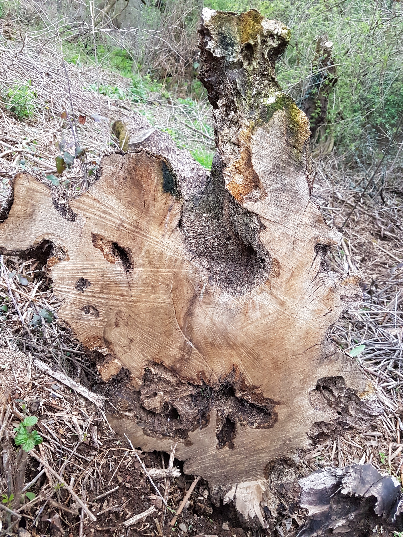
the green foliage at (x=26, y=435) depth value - 74.1 cm
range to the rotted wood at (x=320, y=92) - 237.4 cm
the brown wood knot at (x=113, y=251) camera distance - 84.9 cm
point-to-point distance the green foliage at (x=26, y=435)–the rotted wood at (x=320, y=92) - 228.4 cm
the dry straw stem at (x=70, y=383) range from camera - 89.5 cm
